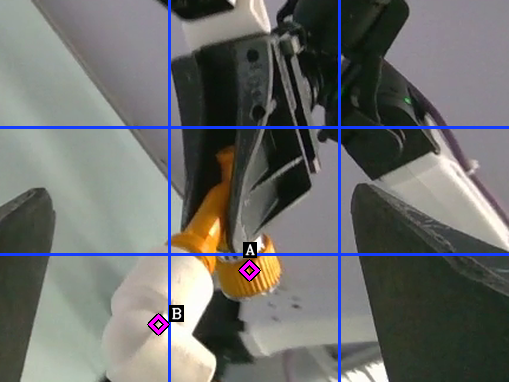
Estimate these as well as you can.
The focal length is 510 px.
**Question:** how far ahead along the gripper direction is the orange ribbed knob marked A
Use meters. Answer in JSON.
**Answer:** {"estimate_m": 0.044}

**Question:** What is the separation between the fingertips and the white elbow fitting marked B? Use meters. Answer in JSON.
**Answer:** {"estimate_m": 0.076}

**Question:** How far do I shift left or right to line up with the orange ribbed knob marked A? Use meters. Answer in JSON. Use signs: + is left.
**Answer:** {"left_m": -0.027}

